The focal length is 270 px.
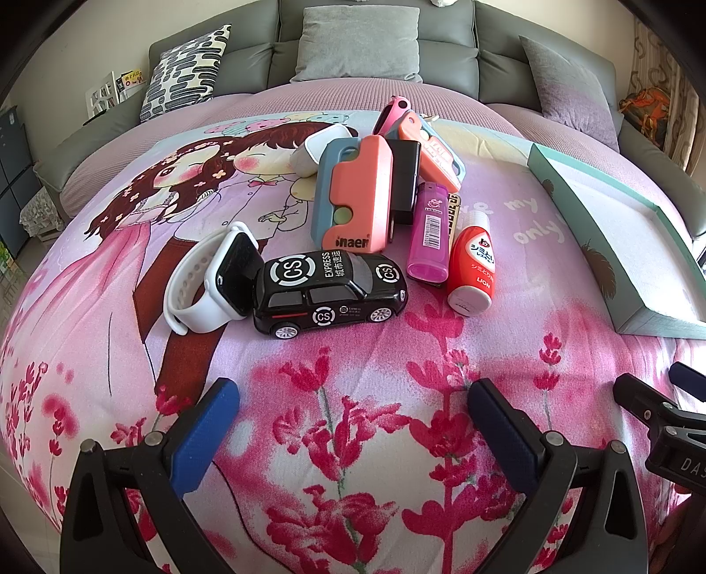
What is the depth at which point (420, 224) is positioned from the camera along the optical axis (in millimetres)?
132

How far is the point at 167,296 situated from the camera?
0.379 ft

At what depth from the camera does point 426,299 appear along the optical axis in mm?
133

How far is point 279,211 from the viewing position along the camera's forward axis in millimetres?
179

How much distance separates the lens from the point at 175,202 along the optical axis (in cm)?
19.6

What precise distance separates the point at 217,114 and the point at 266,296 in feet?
2.186

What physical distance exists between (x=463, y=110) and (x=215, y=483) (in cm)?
65.2

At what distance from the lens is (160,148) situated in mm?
303

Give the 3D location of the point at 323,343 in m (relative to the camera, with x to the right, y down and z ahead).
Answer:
(-0.013, 0.017, 0.120)

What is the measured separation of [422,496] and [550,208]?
0.253 metres

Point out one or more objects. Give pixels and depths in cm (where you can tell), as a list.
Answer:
- tray [662, 318]
- black toy car [329, 292]: 10.9 cm
- purple lighter [428, 232]: 12.8 cm
- black block [404, 186]: 14.7 cm
- coral case [360, 203]: 13.2 cm
- red bottle [472, 263]: 12.4 cm

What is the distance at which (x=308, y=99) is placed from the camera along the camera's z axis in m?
0.426

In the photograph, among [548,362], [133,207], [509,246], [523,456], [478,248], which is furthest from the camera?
[133,207]

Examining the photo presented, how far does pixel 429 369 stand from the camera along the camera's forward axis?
0.111m

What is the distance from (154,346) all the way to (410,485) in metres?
0.136

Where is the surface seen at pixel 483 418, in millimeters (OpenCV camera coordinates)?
(50, 43, 87)

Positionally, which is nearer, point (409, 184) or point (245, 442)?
point (245, 442)

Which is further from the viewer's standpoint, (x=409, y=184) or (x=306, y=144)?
(x=306, y=144)
